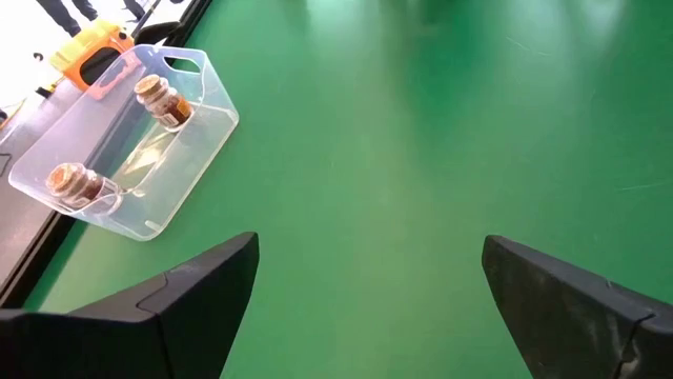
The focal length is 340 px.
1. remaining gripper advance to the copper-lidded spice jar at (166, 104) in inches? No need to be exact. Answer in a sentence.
Counting only the direction the gripper points, the copper-lidded spice jar at (166, 104) is ahead of the jaw tips by 12 inches.
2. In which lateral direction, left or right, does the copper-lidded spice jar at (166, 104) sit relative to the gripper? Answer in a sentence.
The copper-lidded spice jar at (166, 104) lies to the gripper's left.
